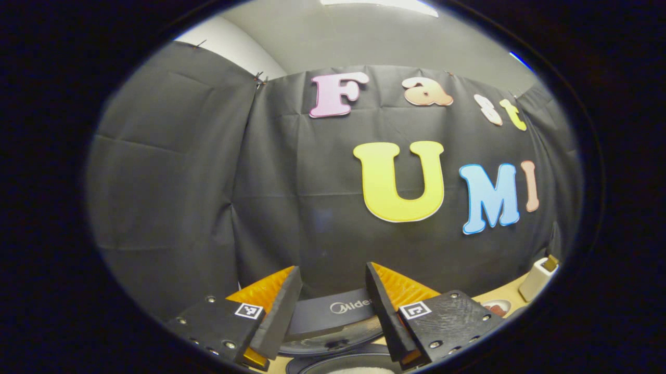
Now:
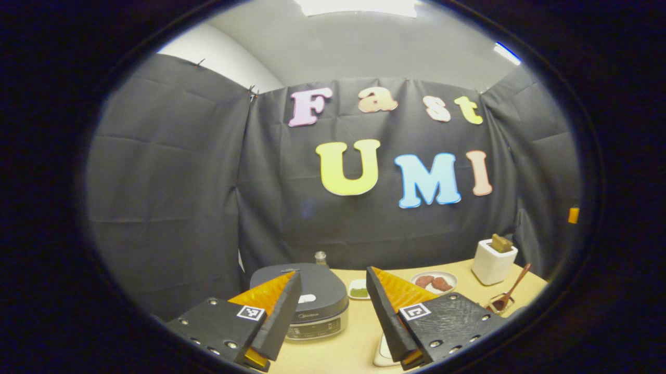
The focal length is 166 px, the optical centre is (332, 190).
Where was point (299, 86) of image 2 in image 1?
[321, 70]
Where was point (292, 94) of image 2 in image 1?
[313, 78]
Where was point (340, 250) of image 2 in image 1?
hidden
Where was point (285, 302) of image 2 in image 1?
on the gripper
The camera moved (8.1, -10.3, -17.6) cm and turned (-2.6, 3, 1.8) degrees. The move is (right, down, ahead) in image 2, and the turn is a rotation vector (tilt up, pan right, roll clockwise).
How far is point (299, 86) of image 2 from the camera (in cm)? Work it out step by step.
Match in image 1: (321, 70)
Lens distortion: too large to triangulate
Estimated depth ~ 89.8 cm
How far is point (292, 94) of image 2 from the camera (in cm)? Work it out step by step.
Match in image 1: (313, 78)
Lens distortion: too large to triangulate
Estimated depth ~ 88.6 cm
